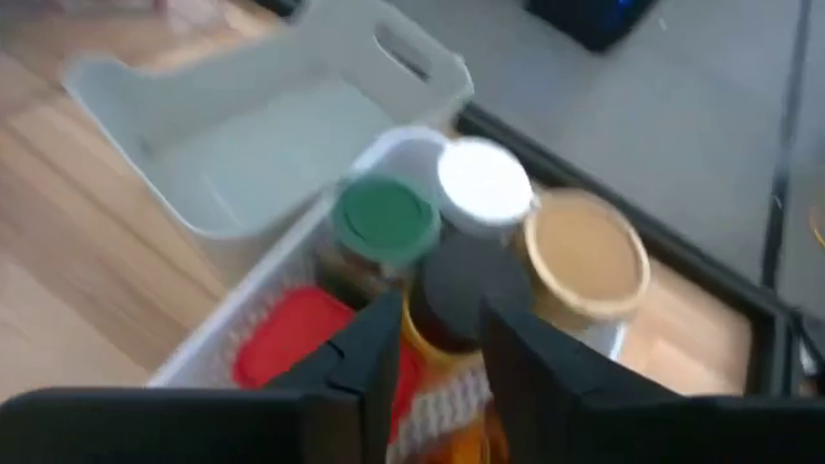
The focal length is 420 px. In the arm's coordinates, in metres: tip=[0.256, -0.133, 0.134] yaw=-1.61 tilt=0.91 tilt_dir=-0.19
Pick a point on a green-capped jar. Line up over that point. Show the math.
Green-capped jar: at (384, 215)
Going straight down, the gripper lands at: (403, 365)
Error right in the picture ≈ -0.013 m
Error up in the picture ≈ 0.053 m
Picture right, in the arm's axes = (cos(yaw), sin(yaw)) = (cos(-1.61), sin(-1.61)) = (-0.039, -0.999)
Picture up, in the arm's axes = (-sin(yaw), cos(yaw)) = (0.999, -0.039)
Move = error right × picture right + error up × picture up = -0.013 × (-0.039, -0.999) + 0.053 × (0.999, -0.039) = (0.053, 0.011) m
Goal = tip + move = (0.256, -0.133) + (0.053, 0.011) = (0.309, -0.122) m
Length of the move = √(0.053² + 0.011²) = 0.054 m
Lined up already (within 0.02 m)? 0.054 ≥ 0.02, so no
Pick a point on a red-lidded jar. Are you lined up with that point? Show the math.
Red-lidded jar: at (290, 338)
Going straight down, the gripper lands at: (403, 365)
Error right in the picture ≈ -0.044 m
Error up in the picture ≈ 0.007 m
Picture right, in the arm's axes = (cos(yaw), sin(yaw)) = (cos(-1.61), sin(-1.61)) = (-0.039, -0.999)
Picture up, in the arm's axes = (-sin(yaw), cos(yaw)) = (0.999, -0.039)
Move = error right × picture right + error up × picture up = -0.044 × (-0.039, -0.999) + 0.007 × (0.999, -0.039) = (0.009, 0.044) m
Goal = tip + move = (0.256, -0.133) + (0.009, 0.044) = (0.265, -0.089) m
Length of the move = √(0.009² + 0.044²) = 0.045 m
Lined up (within 0.02 m)? 0.045 ≥ 0.02, so no
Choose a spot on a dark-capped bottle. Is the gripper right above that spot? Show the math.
Dark-capped bottle: at (467, 286)
Going straight down, the gripper lands at: (403, 365)
Error right in the picture ≈ 0.019 m
Error up in the picture ≈ 0.023 m
Picture right, in the arm's axes = (cos(yaw), sin(yaw)) = (cos(-1.61), sin(-1.61)) = (-0.039, -0.999)
Picture up, in the arm's axes = (-sin(yaw), cos(yaw)) = (0.999, -0.039)
Move = error right × picture right + error up × picture up = 0.019 × (-0.039, -0.999) + 0.023 × (0.999, -0.039) = (0.022, -0.020) m
Goal = tip + move = (0.256, -0.133) + (0.022, -0.020) = (0.278, -0.153) m
Length of the move = √(0.022² + (-0.020)²) = 0.030 m
Lined up (within 0.02 m)? 0.030 ≥ 0.02, so no
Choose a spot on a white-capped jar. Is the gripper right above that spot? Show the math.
White-capped jar: at (484, 183)
Going straight down, the gripper lands at: (403, 365)
Error right in the picture ≈ 0.031 m
Error up in the picture ≈ 0.075 m
Picture right, in the arm's axes = (cos(yaw), sin(yaw)) = (cos(-1.61), sin(-1.61)) = (-0.039, -0.999)
Picture up, in the arm's axes = (-sin(yaw), cos(yaw)) = (0.999, -0.039)
Move = error right × picture right + error up × picture up = 0.031 × (-0.039, -0.999) + 0.075 × (0.999, -0.039) = (0.074, -0.034) m
Goal = tip + move = (0.256, -0.133) + (0.074, -0.034) = (0.330, -0.167) m
Length of the move = √(0.074² + (-0.034)²) = 0.081 m
Lined up (within 0.02 m)? 0.081 ≥ 0.02, so no
